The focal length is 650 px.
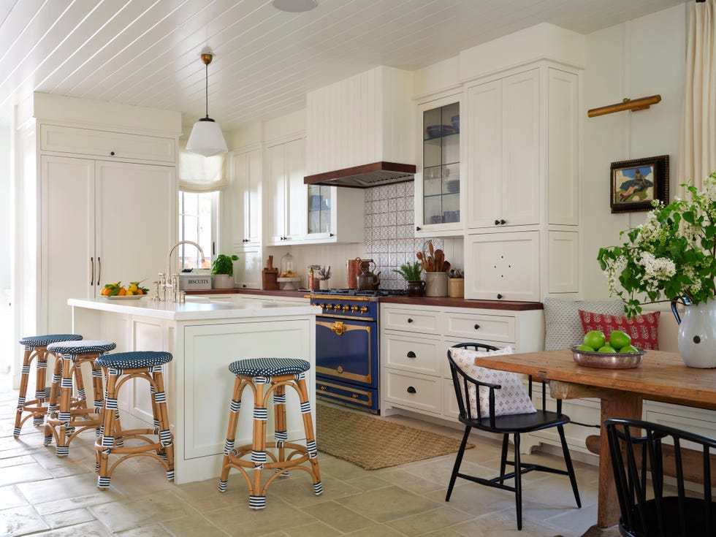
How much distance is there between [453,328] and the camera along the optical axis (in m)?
4.44

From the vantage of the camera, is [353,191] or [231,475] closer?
[231,475]

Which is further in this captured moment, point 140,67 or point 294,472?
point 140,67

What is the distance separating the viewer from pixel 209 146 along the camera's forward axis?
4430mm

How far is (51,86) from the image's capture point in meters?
5.68

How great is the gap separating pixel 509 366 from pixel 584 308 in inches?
64.8

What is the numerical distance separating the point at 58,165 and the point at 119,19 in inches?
91.0

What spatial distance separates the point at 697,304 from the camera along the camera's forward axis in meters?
2.38

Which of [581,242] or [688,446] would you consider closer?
[688,446]

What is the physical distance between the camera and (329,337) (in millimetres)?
5402

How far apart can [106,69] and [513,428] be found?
4.23 metres

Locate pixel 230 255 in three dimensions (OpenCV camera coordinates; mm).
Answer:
(-1463, -151, 7512)

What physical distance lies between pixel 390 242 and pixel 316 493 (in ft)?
9.51

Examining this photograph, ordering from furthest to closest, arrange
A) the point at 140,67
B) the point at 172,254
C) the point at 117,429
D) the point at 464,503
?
the point at 172,254 > the point at 140,67 > the point at 117,429 > the point at 464,503

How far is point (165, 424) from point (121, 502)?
45 cm

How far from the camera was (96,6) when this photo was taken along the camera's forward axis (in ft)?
12.9

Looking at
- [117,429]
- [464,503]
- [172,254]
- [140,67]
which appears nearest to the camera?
[464,503]

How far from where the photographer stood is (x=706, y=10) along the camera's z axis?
3.64 m

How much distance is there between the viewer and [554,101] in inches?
165

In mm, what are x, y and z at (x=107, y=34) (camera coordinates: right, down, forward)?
(-1690, -1575, 4410)

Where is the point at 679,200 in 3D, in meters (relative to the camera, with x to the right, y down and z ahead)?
(1.16, -0.24, 2.36)

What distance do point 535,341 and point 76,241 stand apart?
4.27 meters

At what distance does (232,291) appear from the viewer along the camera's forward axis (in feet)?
22.7
